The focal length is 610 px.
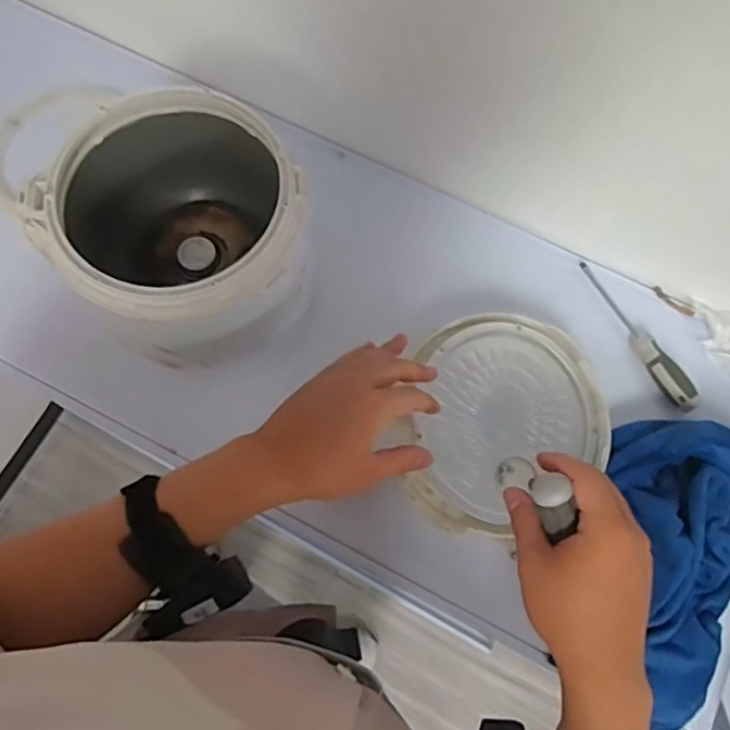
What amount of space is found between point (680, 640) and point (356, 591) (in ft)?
3.33

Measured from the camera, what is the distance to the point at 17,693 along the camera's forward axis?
23.6cm

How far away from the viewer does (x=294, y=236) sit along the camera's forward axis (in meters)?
0.48

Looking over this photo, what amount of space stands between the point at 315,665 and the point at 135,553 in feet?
0.46

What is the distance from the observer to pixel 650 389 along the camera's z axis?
64.3 cm

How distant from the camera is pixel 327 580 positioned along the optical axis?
1450 mm

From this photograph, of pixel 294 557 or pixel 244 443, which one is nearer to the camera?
pixel 244 443

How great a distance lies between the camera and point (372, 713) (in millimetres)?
368

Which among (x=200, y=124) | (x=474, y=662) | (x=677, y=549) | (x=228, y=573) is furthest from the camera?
(x=474, y=662)

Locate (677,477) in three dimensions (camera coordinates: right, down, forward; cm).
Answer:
(29.1, 10.5, 57.1)

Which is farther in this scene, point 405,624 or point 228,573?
point 405,624

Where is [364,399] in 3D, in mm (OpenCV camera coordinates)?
(0, 25, 446)

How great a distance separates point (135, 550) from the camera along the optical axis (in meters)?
0.41

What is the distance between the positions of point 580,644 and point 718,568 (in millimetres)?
254

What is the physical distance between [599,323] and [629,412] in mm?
101

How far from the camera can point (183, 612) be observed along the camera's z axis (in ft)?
1.35

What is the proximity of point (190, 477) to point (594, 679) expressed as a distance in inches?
11.12

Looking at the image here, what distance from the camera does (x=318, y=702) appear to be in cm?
33.7

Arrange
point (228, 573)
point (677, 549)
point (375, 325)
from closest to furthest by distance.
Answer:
1. point (228, 573)
2. point (677, 549)
3. point (375, 325)

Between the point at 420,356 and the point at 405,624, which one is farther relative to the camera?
the point at 405,624

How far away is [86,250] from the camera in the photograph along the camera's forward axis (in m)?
0.57

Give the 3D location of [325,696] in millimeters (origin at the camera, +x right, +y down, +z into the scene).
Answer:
(-22, 186, 344)

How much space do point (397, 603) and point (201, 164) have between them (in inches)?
45.27
